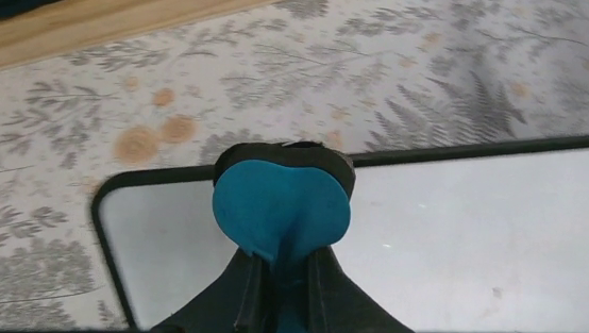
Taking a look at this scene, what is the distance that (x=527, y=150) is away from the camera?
0.191 m

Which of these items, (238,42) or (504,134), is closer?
(504,134)

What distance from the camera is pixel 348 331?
0.076m

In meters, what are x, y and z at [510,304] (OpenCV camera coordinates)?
(0.117, 0.075, 0.243)

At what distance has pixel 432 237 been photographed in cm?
21.7

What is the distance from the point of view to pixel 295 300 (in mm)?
117

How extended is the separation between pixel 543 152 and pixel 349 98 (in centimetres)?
24.9

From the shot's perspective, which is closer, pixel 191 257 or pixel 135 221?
pixel 135 221

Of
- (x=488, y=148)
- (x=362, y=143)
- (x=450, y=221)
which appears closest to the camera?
(x=488, y=148)

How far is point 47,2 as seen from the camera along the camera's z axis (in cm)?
41.6

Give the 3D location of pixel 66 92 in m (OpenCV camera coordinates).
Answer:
(-0.218, -0.071, 0.438)

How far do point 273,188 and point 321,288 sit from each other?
0.027 meters

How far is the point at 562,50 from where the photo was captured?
44.6 cm

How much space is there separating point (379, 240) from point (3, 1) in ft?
1.311

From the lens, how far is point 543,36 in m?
0.453

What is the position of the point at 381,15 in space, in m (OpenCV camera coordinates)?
(0.087, -0.152, 0.468)

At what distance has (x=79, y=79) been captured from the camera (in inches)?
17.47

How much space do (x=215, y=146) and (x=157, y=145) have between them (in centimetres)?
5.2

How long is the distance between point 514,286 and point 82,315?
0.308 meters

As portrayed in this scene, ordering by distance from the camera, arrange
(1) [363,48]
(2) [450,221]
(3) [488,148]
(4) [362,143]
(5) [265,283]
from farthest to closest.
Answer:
1. (1) [363,48]
2. (4) [362,143]
3. (2) [450,221]
4. (3) [488,148]
5. (5) [265,283]

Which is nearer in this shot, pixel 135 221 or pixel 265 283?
pixel 265 283

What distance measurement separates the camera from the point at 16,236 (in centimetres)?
37.9

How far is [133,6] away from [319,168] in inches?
15.17
